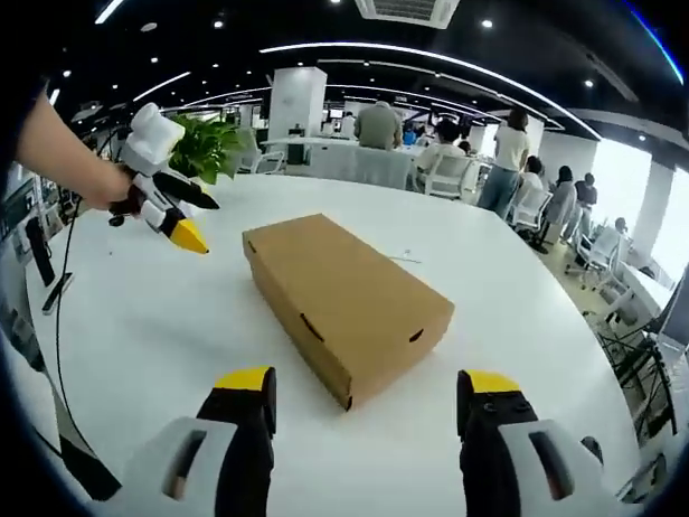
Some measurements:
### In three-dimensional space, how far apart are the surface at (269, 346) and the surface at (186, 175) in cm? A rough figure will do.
about 58 centimetres

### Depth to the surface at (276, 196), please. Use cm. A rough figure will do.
about 81 centimetres

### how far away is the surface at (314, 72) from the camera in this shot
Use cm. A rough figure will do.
about 399 centimetres

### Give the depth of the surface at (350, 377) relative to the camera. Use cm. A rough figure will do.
about 17 centimetres

